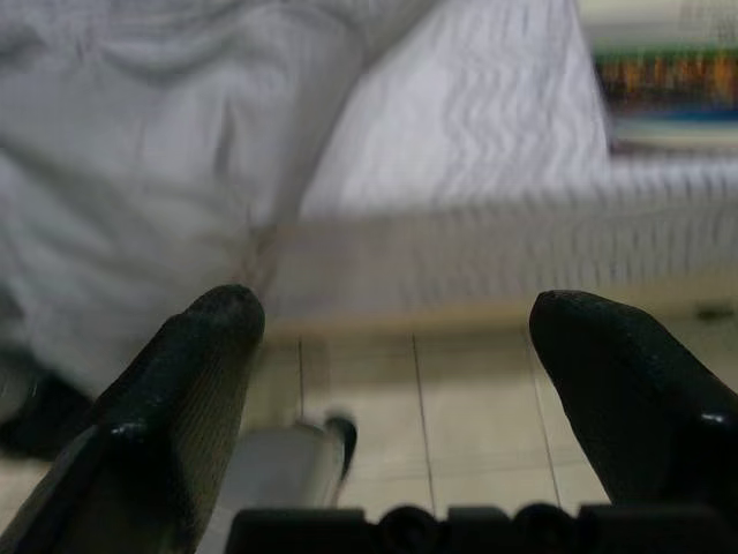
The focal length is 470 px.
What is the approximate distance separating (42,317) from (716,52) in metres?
0.573

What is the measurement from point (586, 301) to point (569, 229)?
0.350 metres

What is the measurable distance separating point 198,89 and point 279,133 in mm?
65

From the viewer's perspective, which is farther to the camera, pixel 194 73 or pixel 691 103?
pixel 691 103

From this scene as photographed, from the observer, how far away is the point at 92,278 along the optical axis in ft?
1.005

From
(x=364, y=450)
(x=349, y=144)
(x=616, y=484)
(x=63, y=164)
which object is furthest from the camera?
(x=364, y=450)

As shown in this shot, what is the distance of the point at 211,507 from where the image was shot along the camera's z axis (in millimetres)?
75

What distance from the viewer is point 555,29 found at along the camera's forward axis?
1.344 ft

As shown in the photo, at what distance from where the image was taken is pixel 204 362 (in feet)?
0.231

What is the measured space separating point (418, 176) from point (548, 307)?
279mm

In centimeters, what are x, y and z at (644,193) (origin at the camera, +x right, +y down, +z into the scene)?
(22.4, -6.5, 37.9)

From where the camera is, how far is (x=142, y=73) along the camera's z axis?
0.332 meters

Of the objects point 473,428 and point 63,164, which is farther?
point 473,428

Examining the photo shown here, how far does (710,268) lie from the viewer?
514 mm

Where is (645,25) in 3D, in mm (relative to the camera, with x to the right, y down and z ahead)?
(244, -218, 410)

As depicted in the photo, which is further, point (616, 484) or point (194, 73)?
point (194, 73)

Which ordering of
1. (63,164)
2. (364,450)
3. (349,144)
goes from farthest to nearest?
1. (364,450)
2. (349,144)
3. (63,164)

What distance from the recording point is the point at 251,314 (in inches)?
3.78

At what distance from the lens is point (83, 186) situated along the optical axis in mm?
288

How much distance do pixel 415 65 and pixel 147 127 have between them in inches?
8.64

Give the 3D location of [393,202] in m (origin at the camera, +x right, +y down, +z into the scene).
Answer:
(0.019, -0.055, 0.364)

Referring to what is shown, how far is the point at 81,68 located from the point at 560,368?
1.234 ft

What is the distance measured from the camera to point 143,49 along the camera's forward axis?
34.1 cm
